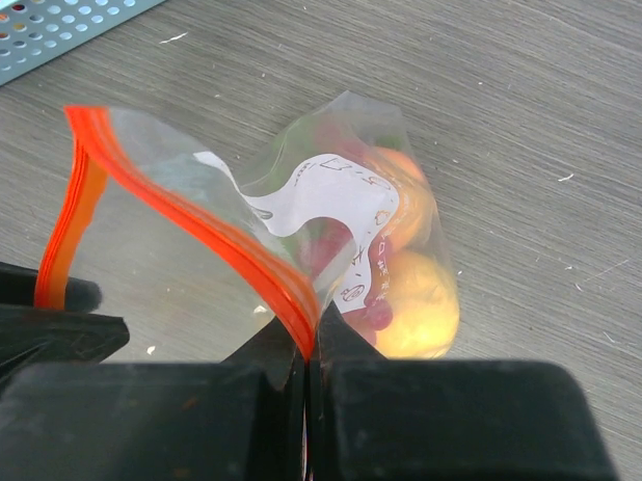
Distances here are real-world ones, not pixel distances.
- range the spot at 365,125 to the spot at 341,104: 27 mm
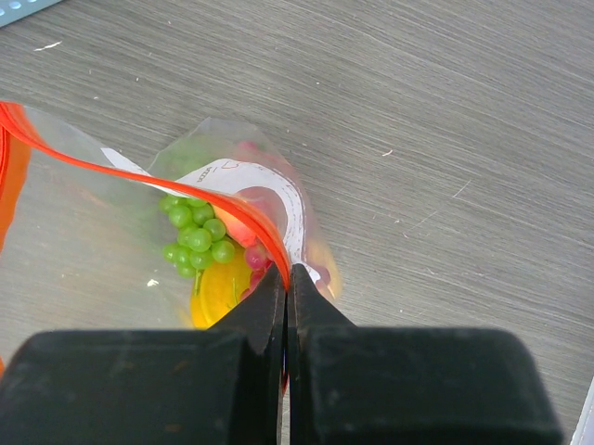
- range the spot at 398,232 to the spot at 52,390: 383 mm
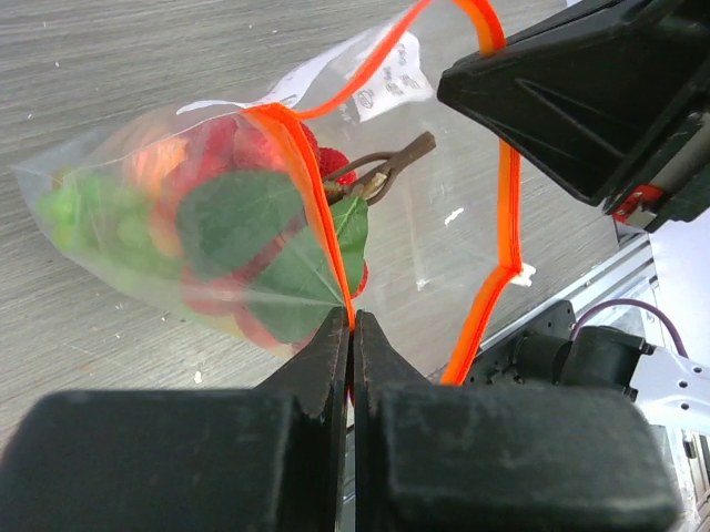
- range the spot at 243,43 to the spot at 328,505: 391 mm
